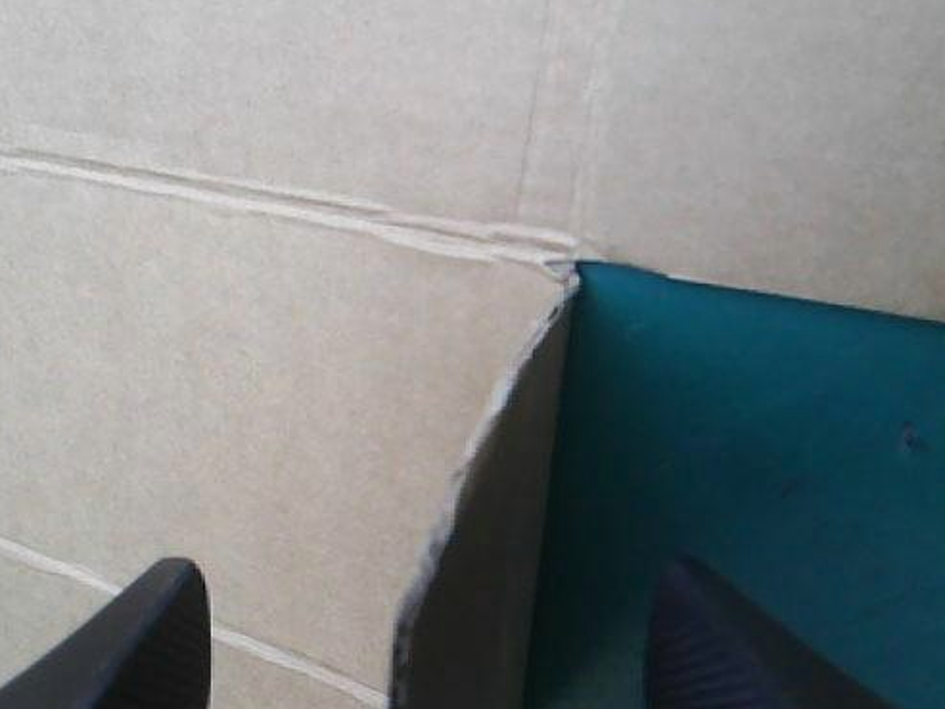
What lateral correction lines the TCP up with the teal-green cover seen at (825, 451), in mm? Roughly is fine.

right by 61

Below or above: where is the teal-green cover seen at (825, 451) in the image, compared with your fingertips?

above

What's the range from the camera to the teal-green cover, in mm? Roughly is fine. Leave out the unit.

144

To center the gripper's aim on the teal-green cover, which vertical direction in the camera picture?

up

